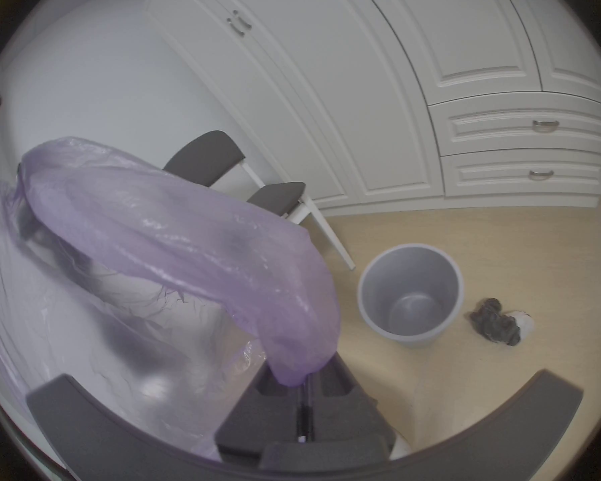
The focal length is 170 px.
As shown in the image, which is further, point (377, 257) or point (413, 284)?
point (413, 284)

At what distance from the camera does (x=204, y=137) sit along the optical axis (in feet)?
2.03

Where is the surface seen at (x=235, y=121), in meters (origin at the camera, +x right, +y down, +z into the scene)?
(-0.341, -0.628, 0.774)

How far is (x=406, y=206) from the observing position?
73.7 cm

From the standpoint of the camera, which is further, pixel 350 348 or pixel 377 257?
pixel 350 348

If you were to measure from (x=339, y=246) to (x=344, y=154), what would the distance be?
15.34 inches

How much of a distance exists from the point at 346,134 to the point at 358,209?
431mm

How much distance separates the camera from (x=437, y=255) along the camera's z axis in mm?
330

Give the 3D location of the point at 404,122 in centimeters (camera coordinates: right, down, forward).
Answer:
(34.6, -39.0, 45.4)

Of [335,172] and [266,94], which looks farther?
[335,172]

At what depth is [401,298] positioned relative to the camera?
0.51 m

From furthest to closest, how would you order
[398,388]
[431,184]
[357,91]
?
[431,184]
[357,91]
[398,388]

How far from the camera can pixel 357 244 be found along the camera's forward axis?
2.663ft

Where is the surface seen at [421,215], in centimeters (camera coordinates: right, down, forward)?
(54.9, -11.1, 68.7)

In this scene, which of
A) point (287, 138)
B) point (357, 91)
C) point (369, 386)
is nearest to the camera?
point (369, 386)

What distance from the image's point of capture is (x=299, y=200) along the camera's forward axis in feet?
1.73

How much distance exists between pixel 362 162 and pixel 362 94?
27.5cm

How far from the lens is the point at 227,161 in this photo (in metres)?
0.68

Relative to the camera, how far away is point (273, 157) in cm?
88.5

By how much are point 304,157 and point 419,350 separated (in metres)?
0.89

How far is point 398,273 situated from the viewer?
1.457 ft

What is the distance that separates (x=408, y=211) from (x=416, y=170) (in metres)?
0.23

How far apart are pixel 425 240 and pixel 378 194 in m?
0.30
